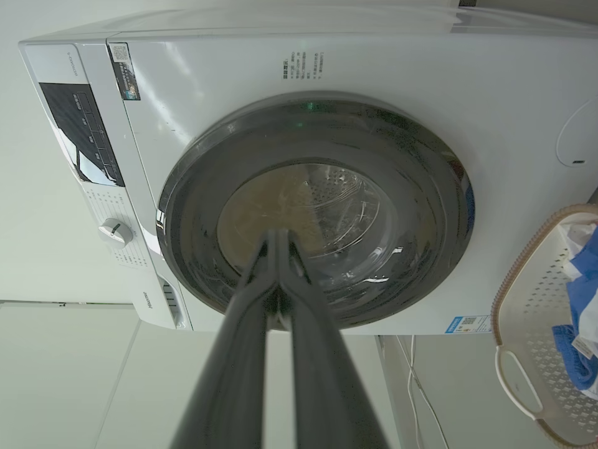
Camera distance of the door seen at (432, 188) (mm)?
approx. 427 mm
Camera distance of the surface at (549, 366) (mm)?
approx. 517 mm
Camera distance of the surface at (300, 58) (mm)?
approx. 349 mm
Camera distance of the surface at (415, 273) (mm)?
approx. 543 mm
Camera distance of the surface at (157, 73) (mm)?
approx. 349 mm
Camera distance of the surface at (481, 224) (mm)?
approx. 527 mm
